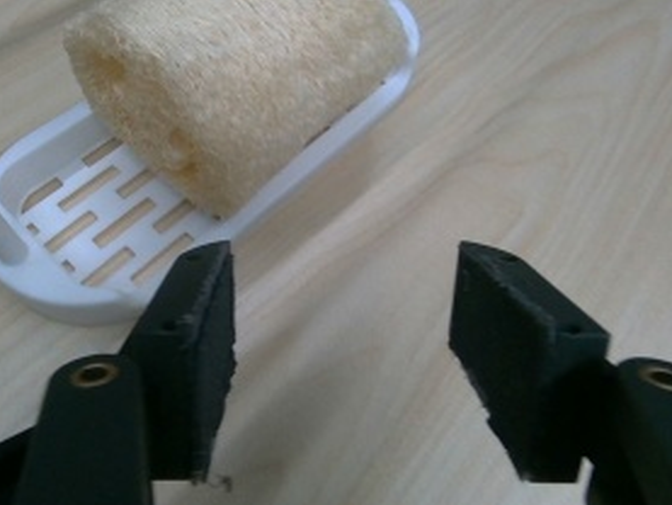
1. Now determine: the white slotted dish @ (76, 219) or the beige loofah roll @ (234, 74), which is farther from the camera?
The white slotted dish
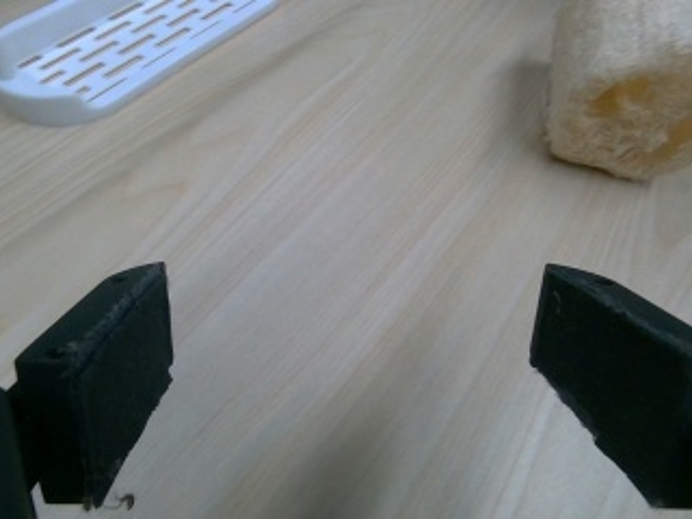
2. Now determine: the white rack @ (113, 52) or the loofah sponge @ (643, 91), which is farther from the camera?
The white rack
